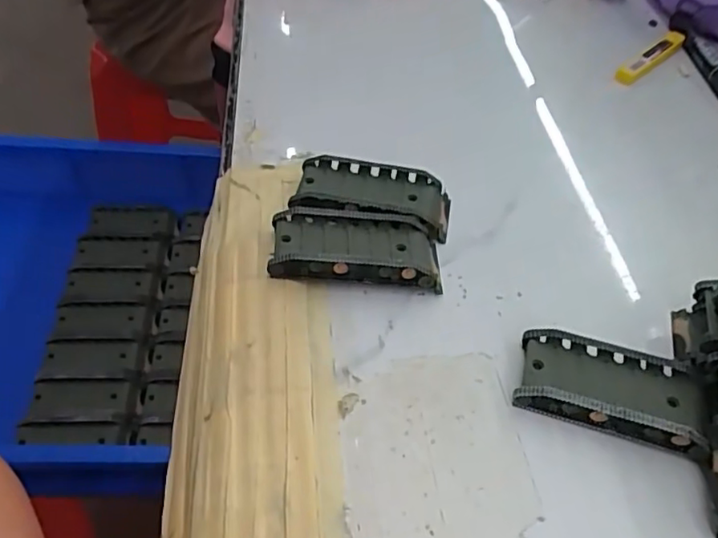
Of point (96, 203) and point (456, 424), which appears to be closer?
point (456, 424)

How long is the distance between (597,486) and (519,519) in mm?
43

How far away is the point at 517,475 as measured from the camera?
27.3 centimetres

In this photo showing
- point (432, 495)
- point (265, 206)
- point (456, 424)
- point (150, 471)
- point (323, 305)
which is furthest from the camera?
point (150, 471)

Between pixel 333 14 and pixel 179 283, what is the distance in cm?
31.0

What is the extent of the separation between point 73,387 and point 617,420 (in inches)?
18.01

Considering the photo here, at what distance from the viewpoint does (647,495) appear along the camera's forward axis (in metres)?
0.271

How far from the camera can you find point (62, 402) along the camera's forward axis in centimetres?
51.9

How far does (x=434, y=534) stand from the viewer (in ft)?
0.820

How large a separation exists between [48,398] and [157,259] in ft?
0.605

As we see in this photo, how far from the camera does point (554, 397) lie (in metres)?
0.285

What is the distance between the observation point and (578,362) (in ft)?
1.014

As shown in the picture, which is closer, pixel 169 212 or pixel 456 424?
pixel 456 424

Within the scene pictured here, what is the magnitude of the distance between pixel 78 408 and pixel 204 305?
0.260 metres

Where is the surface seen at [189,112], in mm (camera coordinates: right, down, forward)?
(-382, -349, 1364)

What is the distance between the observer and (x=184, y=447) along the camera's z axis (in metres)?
0.271

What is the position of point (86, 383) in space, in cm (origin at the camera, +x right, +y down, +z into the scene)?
(-25.0, 10.6, 53.3)

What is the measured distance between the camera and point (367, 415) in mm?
287

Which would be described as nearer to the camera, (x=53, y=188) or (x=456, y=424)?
(x=456, y=424)

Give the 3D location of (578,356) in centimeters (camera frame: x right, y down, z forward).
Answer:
(11.4, 4.6, 31.0)

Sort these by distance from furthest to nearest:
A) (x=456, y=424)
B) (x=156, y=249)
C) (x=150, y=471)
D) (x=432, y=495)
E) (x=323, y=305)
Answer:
1. (x=156, y=249)
2. (x=150, y=471)
3. (x=323, y=305)
4. (x=456, y=424)
5. (x=432, y=495)

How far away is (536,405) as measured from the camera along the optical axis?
0.951 ft

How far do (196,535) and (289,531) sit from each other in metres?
0.038
